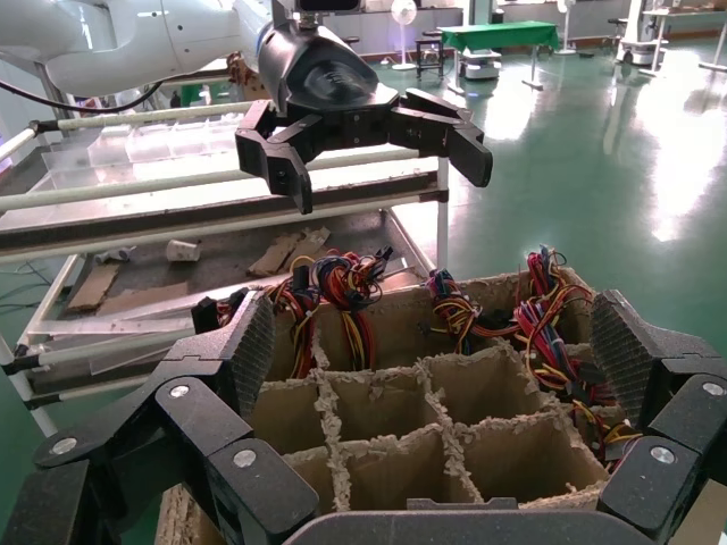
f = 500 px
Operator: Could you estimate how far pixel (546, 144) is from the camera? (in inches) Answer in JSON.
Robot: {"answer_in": 137.2}
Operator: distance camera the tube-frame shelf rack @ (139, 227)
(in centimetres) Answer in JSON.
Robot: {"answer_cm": 106.5}
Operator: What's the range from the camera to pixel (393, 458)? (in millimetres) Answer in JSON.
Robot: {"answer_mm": 374}
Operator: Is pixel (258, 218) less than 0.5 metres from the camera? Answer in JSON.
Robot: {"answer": false}
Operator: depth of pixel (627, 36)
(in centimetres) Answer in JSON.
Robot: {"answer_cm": 527.8}
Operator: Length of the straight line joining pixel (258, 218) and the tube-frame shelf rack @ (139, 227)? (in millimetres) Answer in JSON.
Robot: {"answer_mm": 242}
